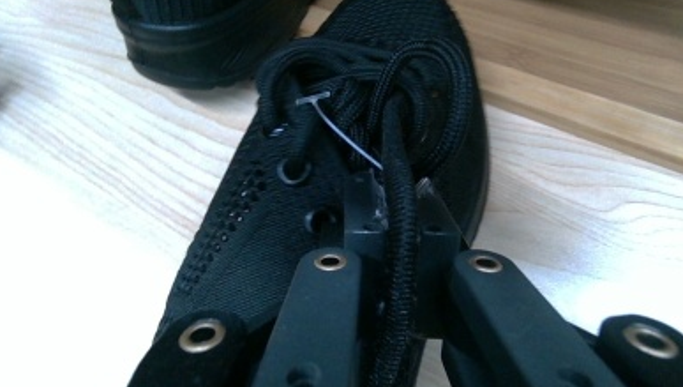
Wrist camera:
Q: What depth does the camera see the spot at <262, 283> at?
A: Approx. 10.5 centimeters
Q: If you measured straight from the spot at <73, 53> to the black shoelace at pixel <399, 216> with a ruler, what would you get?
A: Approx. 31.3 centimeters
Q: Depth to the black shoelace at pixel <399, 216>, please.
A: Approx. 8.3 centimeters
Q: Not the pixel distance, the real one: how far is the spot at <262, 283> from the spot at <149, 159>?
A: Approx. 15.8 centimeters
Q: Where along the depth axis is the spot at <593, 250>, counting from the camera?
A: Approx. 16.1 centimeters
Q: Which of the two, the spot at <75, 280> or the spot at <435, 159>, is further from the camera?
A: The spot at <75, 280>
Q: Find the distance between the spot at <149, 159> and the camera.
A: Approx. 22.6 centimeters
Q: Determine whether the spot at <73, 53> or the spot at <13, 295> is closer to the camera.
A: The spot at <13, 295>
